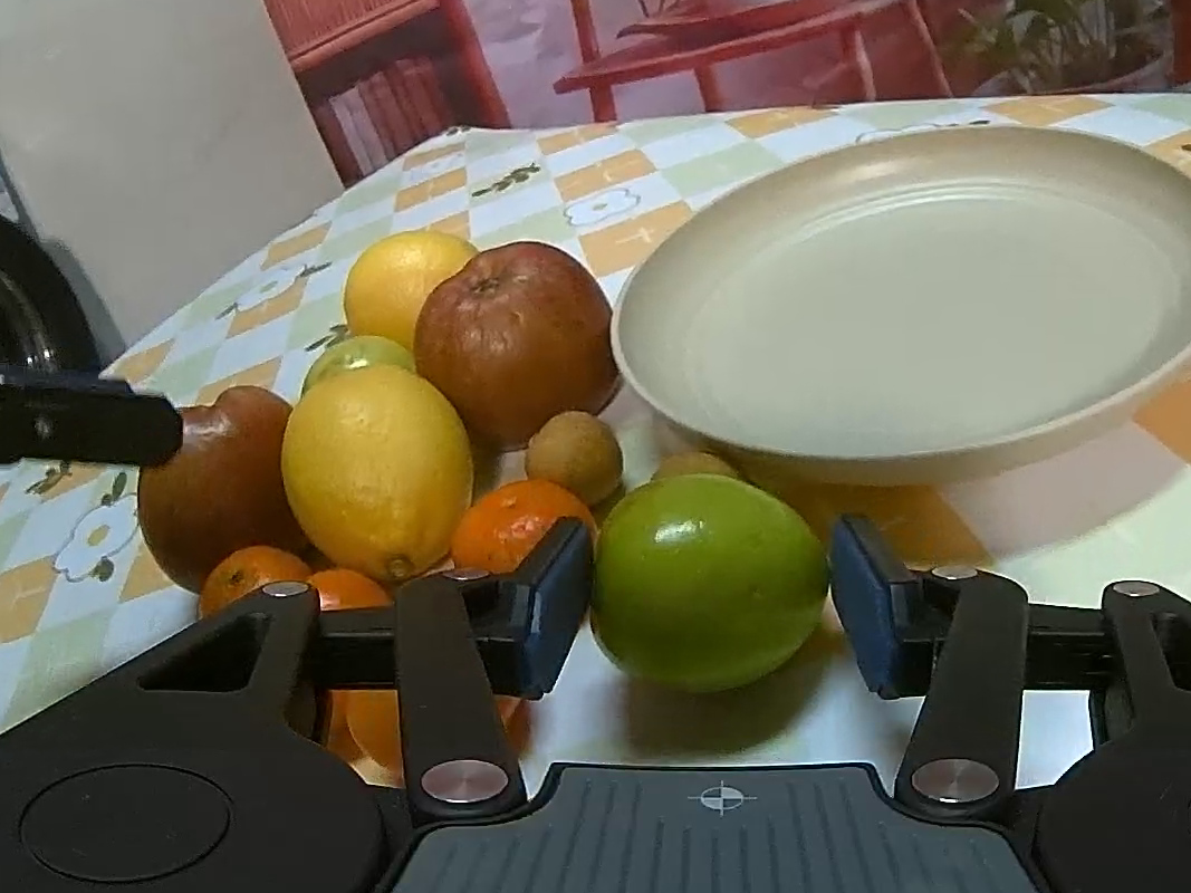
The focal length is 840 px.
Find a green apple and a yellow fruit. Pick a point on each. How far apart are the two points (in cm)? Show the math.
Green apple: pixel (709, 576), depth ≈ 13.1 cm
Yellow fruit: pixel (374, 460), depth ≈ 20.4 cm
Gap across the image ≈ 8.8 cm
Depth gap = 20.4 - 13.1 = 7.3 cm
Straight-line distance = sqrt(gap across the image^2 + depth gap^2) = sqrt(8.8^2 + 7.3^2) = 11.4 cm
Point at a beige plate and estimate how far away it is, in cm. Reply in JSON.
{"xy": [927, 304], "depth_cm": 26.3}
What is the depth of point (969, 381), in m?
0.226
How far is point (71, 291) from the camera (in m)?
1.039
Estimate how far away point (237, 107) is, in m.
1.074
